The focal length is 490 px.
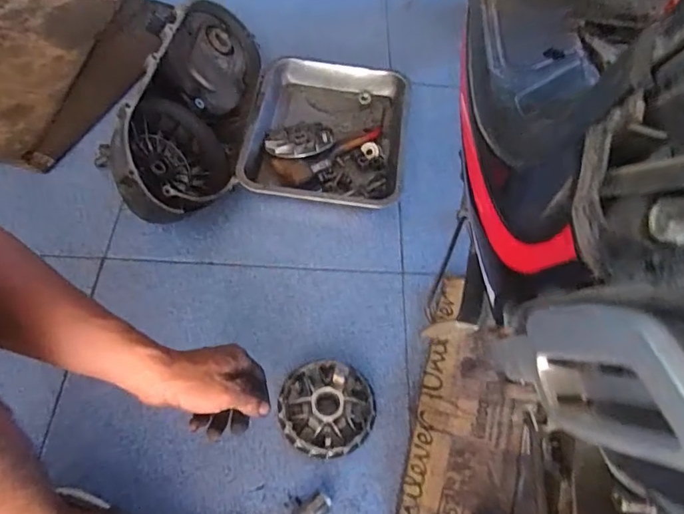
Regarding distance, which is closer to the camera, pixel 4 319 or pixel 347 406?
pixel 4 319

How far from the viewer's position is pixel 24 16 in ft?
3.033

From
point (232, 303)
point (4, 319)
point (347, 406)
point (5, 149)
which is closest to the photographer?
point (4, 319)

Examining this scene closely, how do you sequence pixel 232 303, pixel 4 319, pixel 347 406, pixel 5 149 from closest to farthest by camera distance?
pixel 4 319 < pixel 347 406 < pixel 232 303 < pixel 5 149

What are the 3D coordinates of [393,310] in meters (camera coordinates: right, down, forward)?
(0.068, 0.070, 0.644)

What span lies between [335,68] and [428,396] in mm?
574

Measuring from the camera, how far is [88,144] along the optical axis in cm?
74.7

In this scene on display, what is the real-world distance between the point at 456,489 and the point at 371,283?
0.875 feet

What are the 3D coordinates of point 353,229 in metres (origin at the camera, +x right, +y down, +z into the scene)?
(0.017, -0.040, 0.711)

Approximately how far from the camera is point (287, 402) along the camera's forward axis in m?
0.553

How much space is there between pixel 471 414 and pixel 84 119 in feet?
2.325

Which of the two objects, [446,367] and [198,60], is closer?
[446,367]

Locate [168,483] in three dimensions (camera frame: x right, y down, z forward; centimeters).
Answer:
(-18.4, 23.9, 52.0)

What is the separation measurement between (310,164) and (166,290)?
27.0 cm

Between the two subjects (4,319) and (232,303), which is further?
(232,303)

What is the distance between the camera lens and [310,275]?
0.665 metres

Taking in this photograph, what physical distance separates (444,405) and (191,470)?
0.286m

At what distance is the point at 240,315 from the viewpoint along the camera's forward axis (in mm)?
624

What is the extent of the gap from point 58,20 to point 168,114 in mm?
439

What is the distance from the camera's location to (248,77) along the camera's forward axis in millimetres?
839

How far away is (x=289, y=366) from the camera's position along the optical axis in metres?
0.591

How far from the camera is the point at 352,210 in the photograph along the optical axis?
2.371ft

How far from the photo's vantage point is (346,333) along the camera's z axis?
0.626 meters
